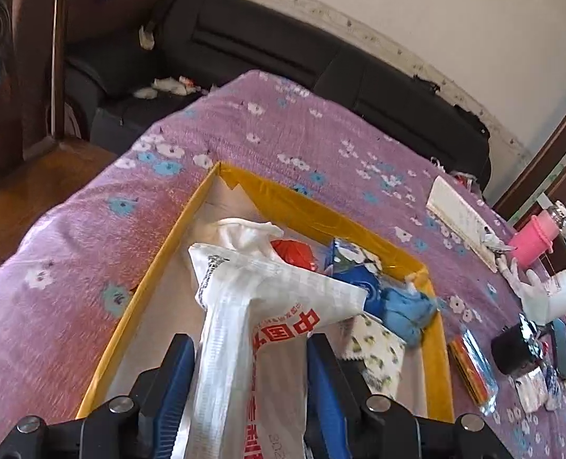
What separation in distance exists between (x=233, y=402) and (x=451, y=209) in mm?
610

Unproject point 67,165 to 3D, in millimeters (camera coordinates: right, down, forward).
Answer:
(-481, -157, 603)

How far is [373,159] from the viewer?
1.849 feet

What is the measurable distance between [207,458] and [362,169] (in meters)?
0.484

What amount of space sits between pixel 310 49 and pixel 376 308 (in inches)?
55.04

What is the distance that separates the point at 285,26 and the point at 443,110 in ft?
2.823

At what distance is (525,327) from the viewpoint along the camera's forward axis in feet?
1.064

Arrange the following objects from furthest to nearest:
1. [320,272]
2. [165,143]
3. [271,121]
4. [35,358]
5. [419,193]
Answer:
[419,193] → [271,121] → [165,143] → [320,272] → [35,358]

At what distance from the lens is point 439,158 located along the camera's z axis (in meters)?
1.503

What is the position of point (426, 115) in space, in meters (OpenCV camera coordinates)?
(0.720, -0.575, 1.431)

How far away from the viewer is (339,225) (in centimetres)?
29.2

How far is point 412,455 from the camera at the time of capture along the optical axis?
0.173 feet

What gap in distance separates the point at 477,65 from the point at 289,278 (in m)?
1.905

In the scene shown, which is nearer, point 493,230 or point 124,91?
point 493,230

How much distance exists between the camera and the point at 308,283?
4.72 inches

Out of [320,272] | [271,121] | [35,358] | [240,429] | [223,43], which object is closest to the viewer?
[240,429]

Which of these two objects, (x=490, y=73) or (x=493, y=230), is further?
(x=490, y=73)

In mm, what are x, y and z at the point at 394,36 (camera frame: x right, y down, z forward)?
(596, -1005, 1392)

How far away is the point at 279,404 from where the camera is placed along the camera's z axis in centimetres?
10.4

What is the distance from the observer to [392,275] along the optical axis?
0.310 m

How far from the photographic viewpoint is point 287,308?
0.370 feet

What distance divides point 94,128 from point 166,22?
66.8 centimetres

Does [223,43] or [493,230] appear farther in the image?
[223,43]
